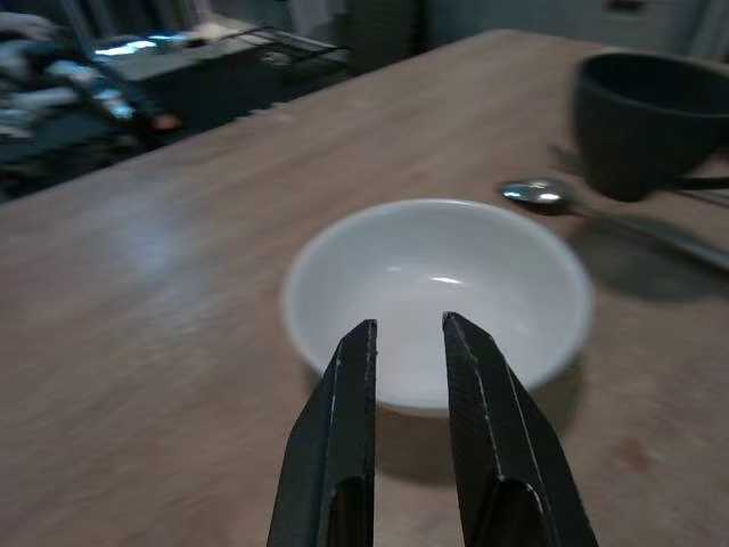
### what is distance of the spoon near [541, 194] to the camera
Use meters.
About 0.366 m.

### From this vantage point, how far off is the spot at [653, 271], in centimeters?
About 30.1 cm.

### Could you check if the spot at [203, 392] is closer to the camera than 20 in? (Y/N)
Y.

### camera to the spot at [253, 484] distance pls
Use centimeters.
About 21.6 cm.

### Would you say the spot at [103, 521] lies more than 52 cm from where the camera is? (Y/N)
N.

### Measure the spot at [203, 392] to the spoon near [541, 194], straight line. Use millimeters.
About 280 mm.

